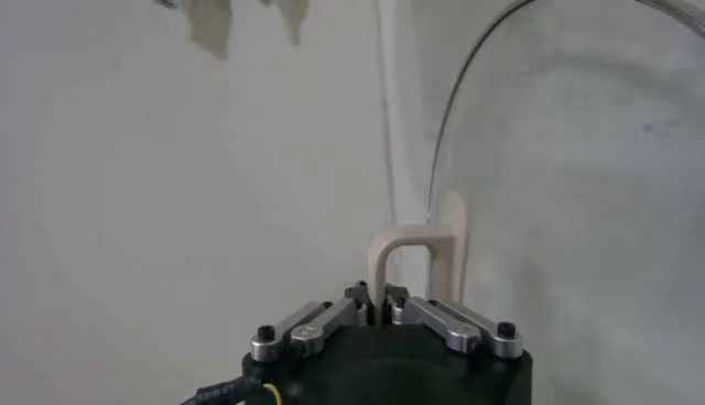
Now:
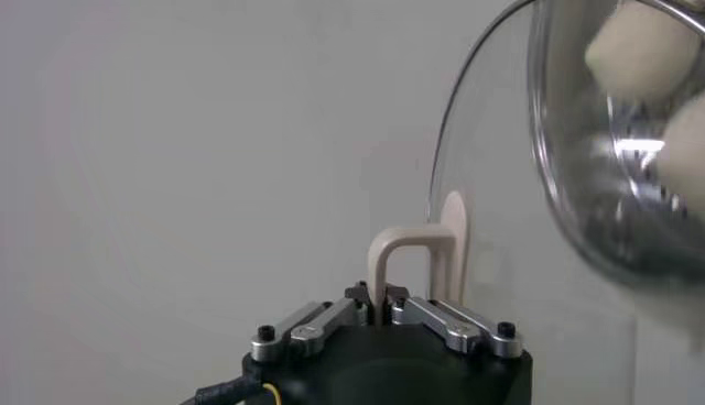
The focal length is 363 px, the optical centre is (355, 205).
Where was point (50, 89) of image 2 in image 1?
out of view
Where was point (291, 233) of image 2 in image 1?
[26, 125]
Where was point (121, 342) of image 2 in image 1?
out of view
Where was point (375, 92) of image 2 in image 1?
out of view
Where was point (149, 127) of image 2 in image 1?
out of view
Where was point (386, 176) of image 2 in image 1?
[129, 55]
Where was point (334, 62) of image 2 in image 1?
out of view
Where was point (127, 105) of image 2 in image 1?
out of view
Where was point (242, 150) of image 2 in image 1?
out of view
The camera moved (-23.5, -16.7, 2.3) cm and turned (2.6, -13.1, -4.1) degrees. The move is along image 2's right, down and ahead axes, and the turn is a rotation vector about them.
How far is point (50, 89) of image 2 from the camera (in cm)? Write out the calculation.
Match in image 1: out of view, so can't triangulate
Estimated depth ≈ 60.5 cm
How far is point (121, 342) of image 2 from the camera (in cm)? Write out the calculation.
Match in image 1: out of view, so can't triangulate
Estimated depth ≈ 67.2 cm
